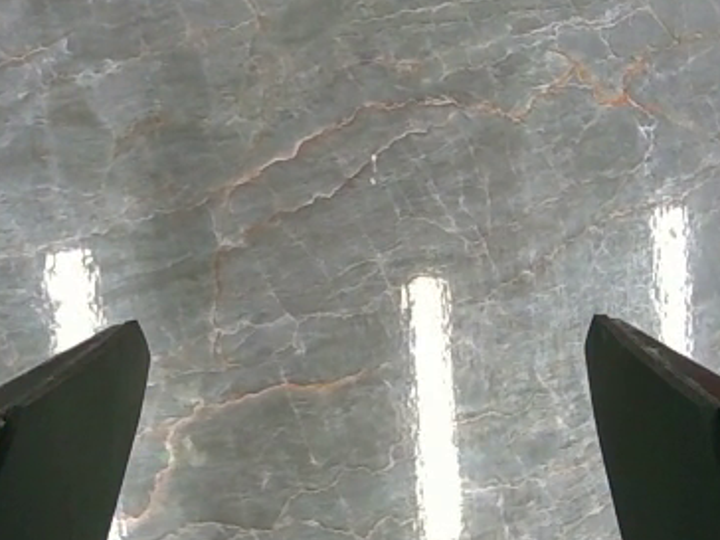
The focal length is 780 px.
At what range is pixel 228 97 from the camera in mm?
308

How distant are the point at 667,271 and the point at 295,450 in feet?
0.61

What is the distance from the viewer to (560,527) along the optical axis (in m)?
0.35

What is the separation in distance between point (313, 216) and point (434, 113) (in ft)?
0.22

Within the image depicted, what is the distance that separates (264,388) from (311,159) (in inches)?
3.75

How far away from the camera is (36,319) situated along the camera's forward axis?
297mm

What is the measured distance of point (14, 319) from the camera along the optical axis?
29.6 cm

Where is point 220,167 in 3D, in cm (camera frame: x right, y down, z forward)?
(-5.5, -4.1, 30.9)

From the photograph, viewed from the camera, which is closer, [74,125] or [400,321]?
[74,125]

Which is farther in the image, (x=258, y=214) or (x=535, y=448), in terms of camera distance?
(x=535, y=448)

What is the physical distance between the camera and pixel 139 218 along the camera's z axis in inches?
11.94

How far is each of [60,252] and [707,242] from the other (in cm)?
28.3

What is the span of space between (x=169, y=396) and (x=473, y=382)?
12.7 centimetres

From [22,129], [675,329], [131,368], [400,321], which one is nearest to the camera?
[131,368]

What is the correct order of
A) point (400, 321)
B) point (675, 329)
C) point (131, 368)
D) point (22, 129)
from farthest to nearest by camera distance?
point (675, 329) → point (400, 321) → point (22, 129) → point (131, 368)

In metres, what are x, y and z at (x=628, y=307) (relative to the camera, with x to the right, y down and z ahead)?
(0.122, 0.017, 0.350)

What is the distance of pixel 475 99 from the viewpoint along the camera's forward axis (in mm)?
330

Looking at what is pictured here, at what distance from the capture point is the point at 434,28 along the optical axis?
1.064ft

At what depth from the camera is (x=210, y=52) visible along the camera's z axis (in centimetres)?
30.6

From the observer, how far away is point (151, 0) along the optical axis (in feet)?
0.98

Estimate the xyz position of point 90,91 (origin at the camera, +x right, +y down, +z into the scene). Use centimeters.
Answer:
(-10.4, -6.8, 29.7)

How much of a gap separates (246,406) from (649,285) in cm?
18.8

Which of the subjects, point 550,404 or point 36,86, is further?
point 550,404
